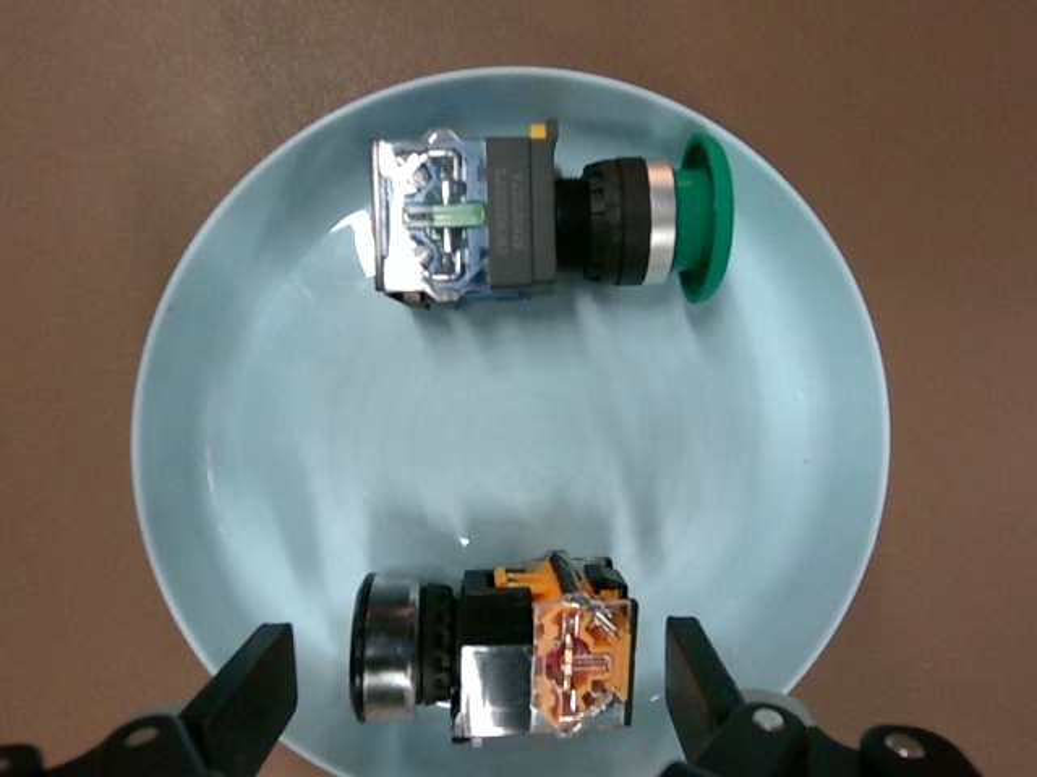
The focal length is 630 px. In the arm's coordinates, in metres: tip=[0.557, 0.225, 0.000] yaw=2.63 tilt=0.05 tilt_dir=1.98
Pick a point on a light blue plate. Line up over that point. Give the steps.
Light blue plate: pixel (329, 433)
Spot straight below the gripper: (484, 632)
Offset right in the picture: about -0.041 m
Offset up in the picture: about 0.053 m
Picture right, in the arm's axes = (cos(yaw), sin(yaw)) = (cos(2.63), sin(2.63)) = (-0.872, 0.490)
Picture up, in the arm's axes = (-sin(yaw), cos(yaw)) = (-0.490, -0.872)
Move = offset right * picture right + offset up * picture up = -0.041 * (-0.872, 0.490) + 0.053 * (-0.490, -0.872) = (0.010, -0.066) m
Target = tip + move = (0.557, 0.225) + (0.010, -0.066) = (0.567, 0.159) m
Length of the move = sqrt(0.010^2 + (-0.066)^2) = 0.067 m
Lined up to begin with (within 0.02 m)? 0.067 >= 0.02, so no
